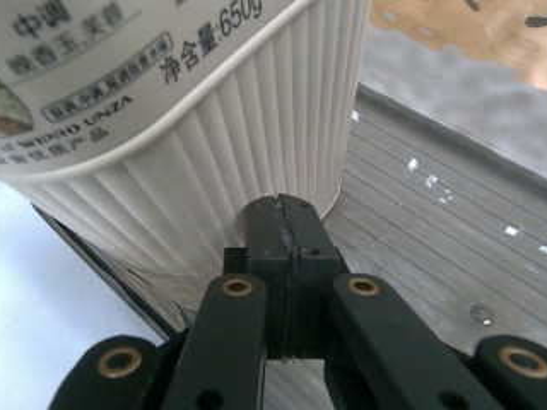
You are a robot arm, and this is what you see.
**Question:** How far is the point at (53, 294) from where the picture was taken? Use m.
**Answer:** about 0.166 m

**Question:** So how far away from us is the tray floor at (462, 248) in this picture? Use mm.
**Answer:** about 164 mm

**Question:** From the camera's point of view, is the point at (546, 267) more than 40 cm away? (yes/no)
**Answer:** no

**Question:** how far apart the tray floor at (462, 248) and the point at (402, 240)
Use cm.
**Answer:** about 2.4 cm

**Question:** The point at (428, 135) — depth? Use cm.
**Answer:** about 18.9 cm

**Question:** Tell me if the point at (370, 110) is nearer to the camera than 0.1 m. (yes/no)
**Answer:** no

